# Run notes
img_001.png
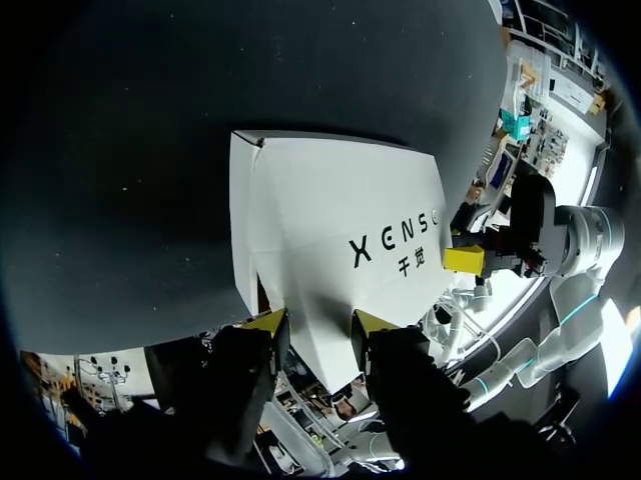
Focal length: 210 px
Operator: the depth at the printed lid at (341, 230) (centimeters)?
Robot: 11.9 cm
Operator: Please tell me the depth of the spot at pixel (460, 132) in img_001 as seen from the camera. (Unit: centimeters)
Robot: 29.0 cm
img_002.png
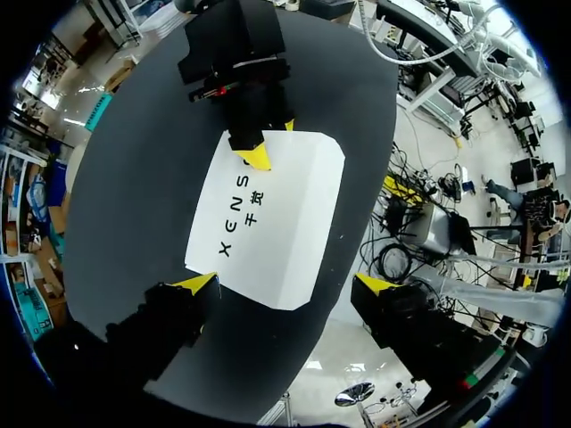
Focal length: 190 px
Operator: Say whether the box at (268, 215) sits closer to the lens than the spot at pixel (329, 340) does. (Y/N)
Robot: Y
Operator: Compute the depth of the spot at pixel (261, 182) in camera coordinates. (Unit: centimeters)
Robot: 20.2 cm
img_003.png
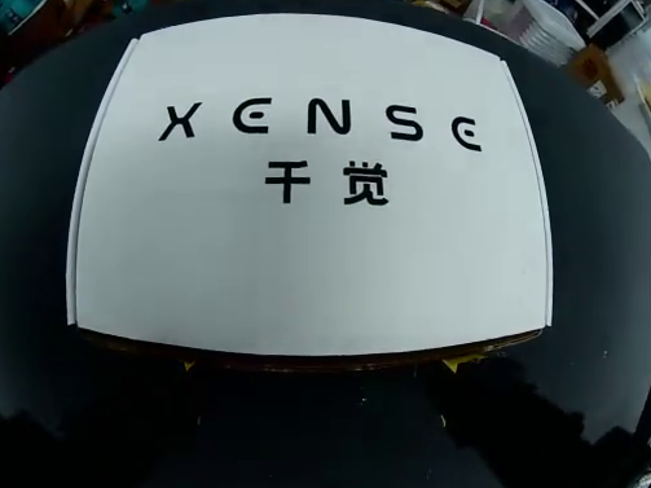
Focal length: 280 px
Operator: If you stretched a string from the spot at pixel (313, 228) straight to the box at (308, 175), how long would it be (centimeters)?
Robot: 1.5 cm
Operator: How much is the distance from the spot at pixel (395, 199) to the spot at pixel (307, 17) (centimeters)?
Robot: 8.3 cm
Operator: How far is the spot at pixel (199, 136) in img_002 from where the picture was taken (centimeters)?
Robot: 27.3 cm
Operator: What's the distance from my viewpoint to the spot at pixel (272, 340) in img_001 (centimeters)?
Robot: 8.2 cm
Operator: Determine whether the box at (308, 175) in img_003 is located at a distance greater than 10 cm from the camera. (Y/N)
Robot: N
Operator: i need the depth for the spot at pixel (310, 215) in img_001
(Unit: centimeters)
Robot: 10.7 cm
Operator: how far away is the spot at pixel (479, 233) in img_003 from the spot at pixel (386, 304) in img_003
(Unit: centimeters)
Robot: 3.9 cm
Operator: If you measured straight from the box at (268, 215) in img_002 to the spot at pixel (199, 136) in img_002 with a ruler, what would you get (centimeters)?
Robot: 19.7 cm
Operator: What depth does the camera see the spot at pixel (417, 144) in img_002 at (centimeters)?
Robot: 113.7 cm
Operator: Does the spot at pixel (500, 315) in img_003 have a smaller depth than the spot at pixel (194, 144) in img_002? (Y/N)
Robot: Y
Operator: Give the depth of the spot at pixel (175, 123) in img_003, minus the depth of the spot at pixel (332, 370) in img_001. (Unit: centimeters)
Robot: -4.7 cm
